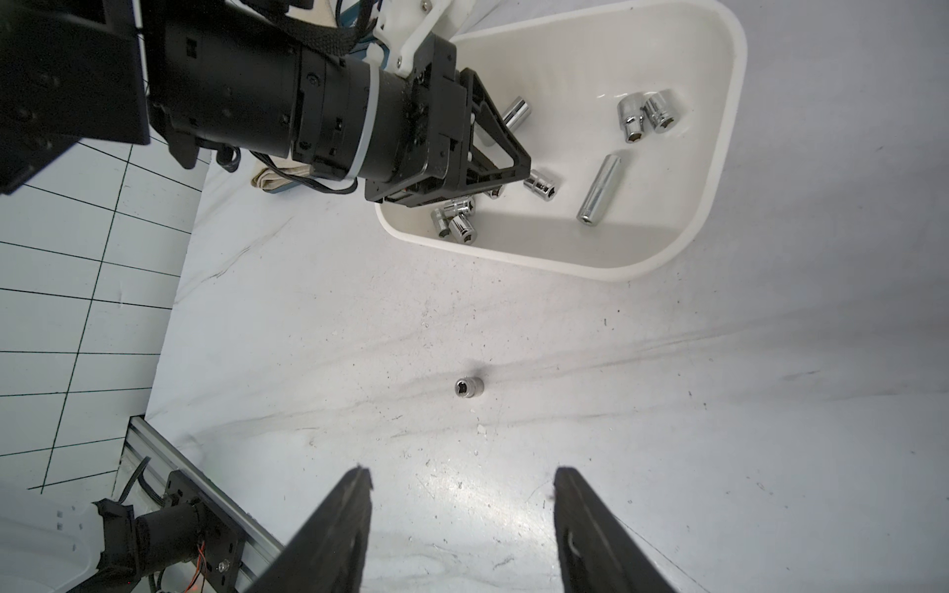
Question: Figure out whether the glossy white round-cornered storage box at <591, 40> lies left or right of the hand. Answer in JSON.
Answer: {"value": "right"}

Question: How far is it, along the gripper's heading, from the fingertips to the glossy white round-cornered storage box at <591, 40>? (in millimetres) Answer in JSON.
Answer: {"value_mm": 223}

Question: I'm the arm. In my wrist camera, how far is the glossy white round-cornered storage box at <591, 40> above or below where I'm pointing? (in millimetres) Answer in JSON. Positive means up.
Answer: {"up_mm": 134}

